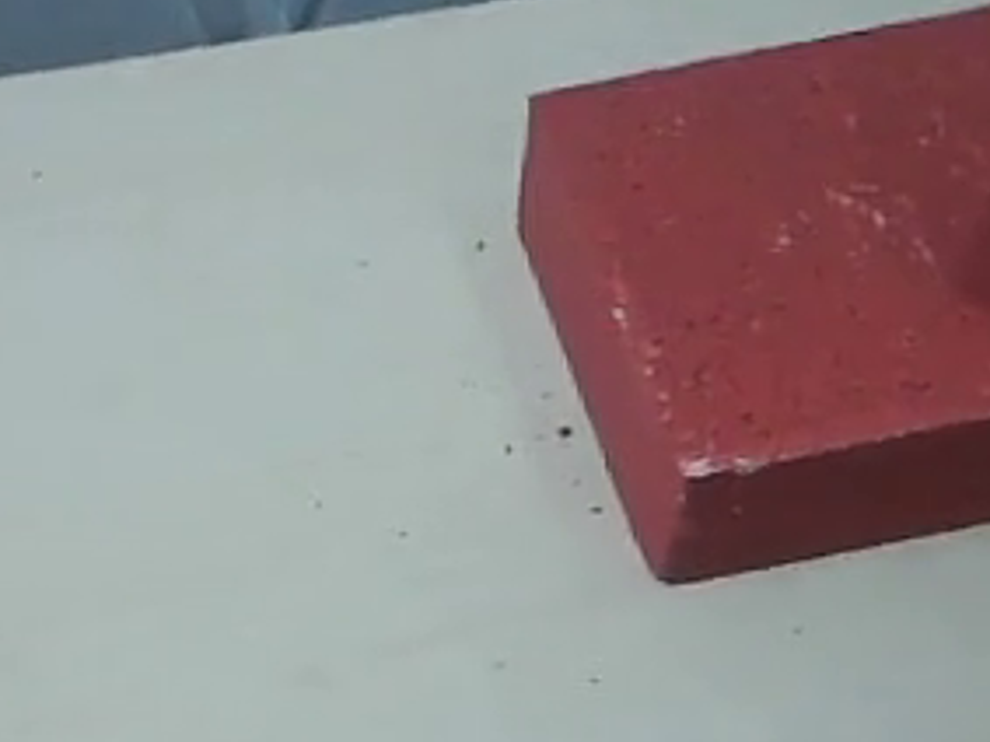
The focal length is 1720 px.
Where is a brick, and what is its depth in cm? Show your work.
Pixel: (753, 222)
Endpoints: (800, 48), (895, 535)
Apparent size = √((895 - 800)² + (535 - 48)²) = 496 px
Real size ≈ 12.4 cm
Distance from the camera = focal length · real size / apparent size = 1720 · 12.4 / 496 = 43.0 cm
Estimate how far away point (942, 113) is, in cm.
42.0
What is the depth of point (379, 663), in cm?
40.3
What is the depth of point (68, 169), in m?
0.48
